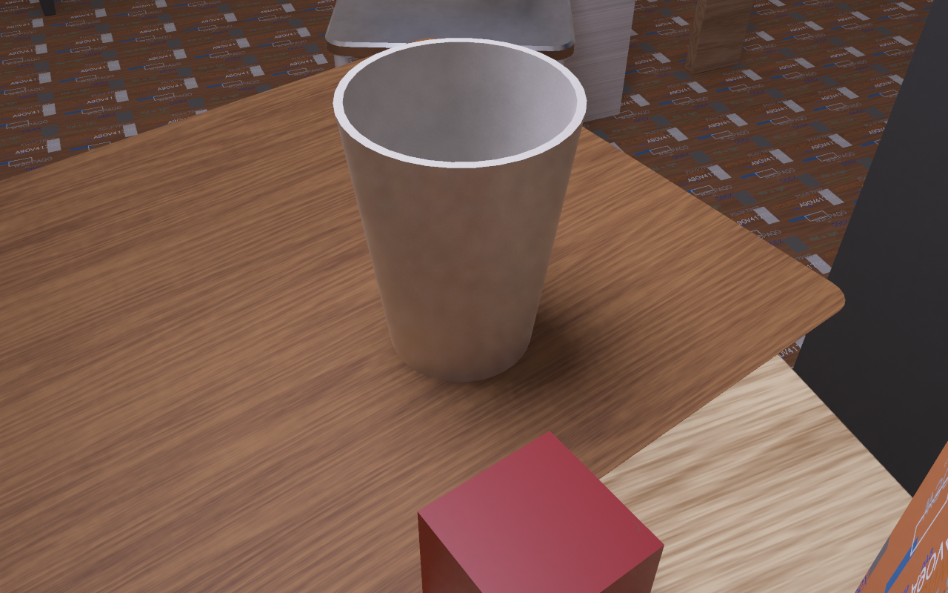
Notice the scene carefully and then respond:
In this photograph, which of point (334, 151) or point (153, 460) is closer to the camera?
point (153, 460)

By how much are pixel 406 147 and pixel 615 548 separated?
167mm

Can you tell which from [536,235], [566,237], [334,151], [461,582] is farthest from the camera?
[334,151]

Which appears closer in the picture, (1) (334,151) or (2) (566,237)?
(2) (566,237)

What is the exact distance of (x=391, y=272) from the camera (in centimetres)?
29.6

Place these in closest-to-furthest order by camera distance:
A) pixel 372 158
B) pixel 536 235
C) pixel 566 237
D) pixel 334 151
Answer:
1. pixel 372 158
2. pixel 536 235
3. pixel 566 237
4. pixel 334 151

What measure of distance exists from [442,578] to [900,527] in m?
0.131

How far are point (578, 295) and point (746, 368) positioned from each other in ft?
0.244

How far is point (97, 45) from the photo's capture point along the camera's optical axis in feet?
8.047

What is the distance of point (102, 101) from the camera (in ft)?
7.306

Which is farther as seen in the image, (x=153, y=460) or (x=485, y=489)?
(x=153, y=460)

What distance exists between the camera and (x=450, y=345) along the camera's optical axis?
0.313m

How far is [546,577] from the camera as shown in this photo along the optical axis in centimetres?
22.0

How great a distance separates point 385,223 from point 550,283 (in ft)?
0.373

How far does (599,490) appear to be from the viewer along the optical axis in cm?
23.9

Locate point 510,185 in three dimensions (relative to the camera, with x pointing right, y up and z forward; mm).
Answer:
(11, 33, 258)

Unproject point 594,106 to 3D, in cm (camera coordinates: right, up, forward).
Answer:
(29.9, 47.2, 214.7)

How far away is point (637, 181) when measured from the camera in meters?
0.428

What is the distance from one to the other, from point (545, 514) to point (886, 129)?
21.51 inches

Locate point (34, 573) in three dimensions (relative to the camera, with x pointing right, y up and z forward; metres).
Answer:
(-0.138, -0.087, 0.270)

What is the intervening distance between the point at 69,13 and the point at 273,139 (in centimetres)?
253.7

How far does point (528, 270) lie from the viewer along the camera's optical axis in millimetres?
296

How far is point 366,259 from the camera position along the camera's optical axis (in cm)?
38.3
